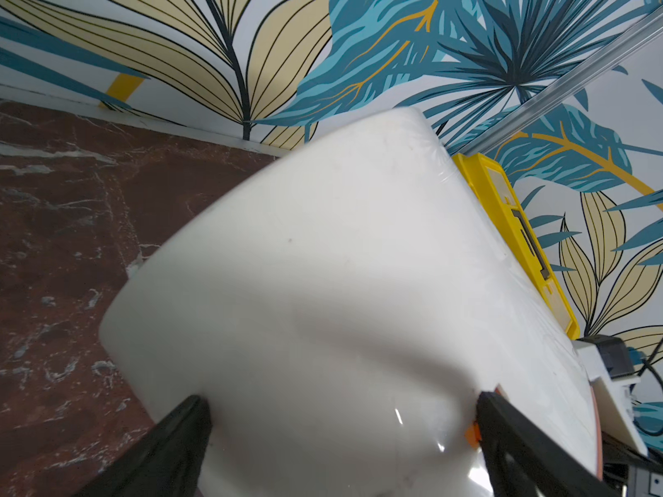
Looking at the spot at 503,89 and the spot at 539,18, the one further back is the spot at 503,89.
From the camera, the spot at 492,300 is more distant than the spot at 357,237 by 2.4 centimeters.
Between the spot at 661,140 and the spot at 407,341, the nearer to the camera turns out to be the spot at 407,341.
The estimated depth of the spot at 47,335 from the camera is 21.2 centimeters.
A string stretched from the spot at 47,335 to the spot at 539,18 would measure 66.8 centimeters.
